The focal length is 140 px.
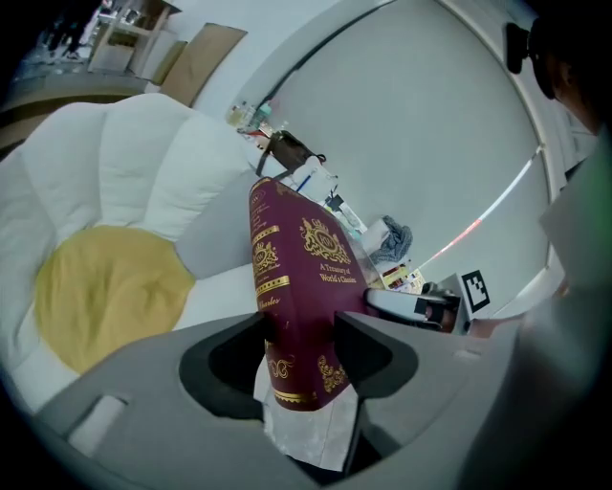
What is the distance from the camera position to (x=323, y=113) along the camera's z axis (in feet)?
2.579

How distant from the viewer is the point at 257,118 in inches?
31.12

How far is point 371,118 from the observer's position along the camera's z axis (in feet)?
2.382

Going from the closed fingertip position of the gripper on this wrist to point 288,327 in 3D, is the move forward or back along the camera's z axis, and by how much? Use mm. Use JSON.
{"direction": "back", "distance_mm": 22}

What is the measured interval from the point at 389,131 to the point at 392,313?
1102 millimetres

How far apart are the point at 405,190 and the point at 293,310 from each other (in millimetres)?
1115

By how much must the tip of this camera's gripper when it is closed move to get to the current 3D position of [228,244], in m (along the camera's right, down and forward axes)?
(-0.214, -0.048, 0.251)

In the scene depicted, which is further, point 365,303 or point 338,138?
point 338,138

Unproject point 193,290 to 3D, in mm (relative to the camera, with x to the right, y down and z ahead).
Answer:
(-271, 117, 292)

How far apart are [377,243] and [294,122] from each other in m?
1.021

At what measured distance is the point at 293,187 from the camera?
0.821 meters

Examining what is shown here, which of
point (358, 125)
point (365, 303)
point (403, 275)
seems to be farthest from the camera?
point (403, 275)

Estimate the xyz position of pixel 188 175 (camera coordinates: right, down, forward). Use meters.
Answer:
(-0.324, -0.188, 0.319)

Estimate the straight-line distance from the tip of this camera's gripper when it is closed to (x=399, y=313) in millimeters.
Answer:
114

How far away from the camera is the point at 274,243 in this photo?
4.32 inches

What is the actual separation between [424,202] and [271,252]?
1.179 m

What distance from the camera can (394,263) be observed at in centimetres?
91.2

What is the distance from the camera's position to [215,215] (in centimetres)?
36.4

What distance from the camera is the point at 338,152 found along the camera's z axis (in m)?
0.875

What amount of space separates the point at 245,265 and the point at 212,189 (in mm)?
239

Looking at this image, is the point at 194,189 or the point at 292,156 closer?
the point at 194,189

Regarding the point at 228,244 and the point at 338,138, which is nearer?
the point at 228,244

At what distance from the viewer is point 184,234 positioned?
34.4 cm

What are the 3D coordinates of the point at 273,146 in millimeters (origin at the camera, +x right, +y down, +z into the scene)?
(-203, -633, 844)

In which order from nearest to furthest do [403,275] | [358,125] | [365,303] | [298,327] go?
[298,327] → [365,303] → [358,125] → [403,275]

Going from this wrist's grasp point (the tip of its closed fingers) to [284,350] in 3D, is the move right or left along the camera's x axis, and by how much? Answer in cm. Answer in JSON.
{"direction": "left", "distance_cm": 2.2}

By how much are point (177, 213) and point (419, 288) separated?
157.9 centimetres
